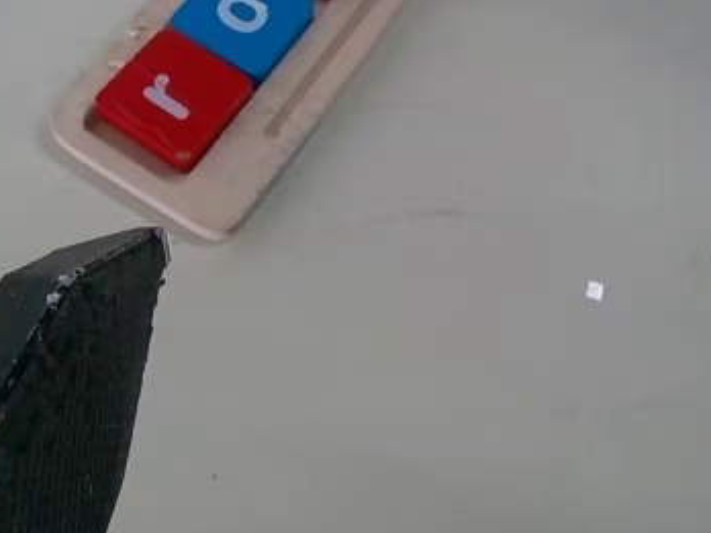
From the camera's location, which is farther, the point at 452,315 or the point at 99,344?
the point at 452,315

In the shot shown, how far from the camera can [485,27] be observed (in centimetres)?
23.2

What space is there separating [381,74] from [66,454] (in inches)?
6.63

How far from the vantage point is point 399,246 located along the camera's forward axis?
0.207 m

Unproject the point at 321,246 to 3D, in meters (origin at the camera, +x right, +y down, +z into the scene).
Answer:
(-0.008, -0.005, 0.204)

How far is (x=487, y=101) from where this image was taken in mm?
224

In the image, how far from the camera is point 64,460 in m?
0.073

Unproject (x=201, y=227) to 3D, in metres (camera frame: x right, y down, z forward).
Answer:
(-0.038, -0.010, 0.200)

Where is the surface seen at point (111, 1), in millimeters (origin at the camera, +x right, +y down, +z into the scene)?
(-67, -73, 217)

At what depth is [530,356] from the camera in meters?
0.201

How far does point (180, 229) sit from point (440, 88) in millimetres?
82

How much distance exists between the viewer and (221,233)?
7.90 inches

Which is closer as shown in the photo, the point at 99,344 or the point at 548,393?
the point at 99,344

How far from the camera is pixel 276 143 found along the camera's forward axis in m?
0.210

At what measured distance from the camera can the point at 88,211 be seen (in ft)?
0.652

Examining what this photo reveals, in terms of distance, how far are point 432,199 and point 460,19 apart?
59 mm

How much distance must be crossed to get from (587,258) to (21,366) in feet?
0.561

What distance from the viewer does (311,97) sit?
216 millimetres

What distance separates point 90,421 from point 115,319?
0.012 metres
